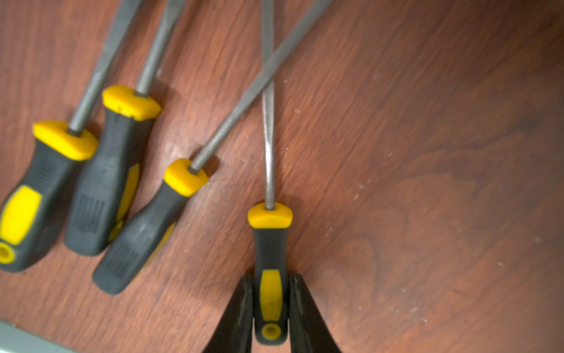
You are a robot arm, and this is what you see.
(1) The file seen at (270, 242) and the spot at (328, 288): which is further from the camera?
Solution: I think the spot at (328, 288).
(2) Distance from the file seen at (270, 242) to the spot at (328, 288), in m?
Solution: Close to 0.043 meters.
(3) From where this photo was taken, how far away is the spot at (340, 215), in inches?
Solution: I'd say 3.4 inches.
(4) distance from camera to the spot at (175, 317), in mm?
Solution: Around 98 millimeters.
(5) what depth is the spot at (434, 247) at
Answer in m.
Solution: 0.095 meters.
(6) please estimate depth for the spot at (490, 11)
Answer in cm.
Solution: 6.9 centimeters, roughly.
